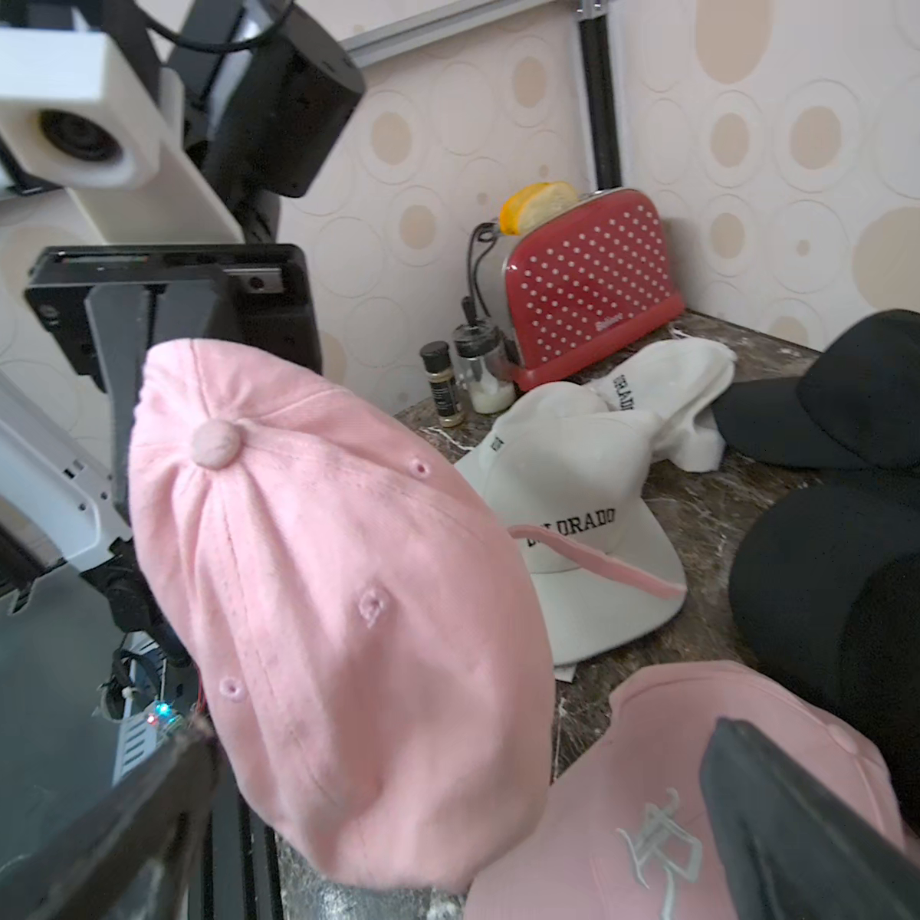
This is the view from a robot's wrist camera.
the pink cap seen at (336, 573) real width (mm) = 100
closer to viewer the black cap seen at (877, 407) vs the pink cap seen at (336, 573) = pink cap
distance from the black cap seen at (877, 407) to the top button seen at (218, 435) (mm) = 516
